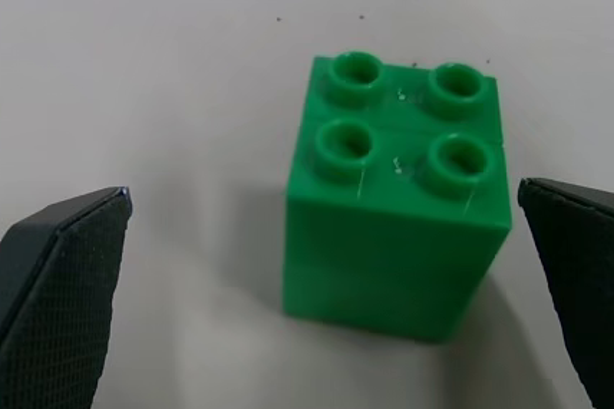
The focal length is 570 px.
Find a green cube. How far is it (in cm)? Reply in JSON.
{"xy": [399, 221], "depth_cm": 9.0}
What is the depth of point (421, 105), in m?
0.10
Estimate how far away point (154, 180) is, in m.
0.14
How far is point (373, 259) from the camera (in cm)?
9.9
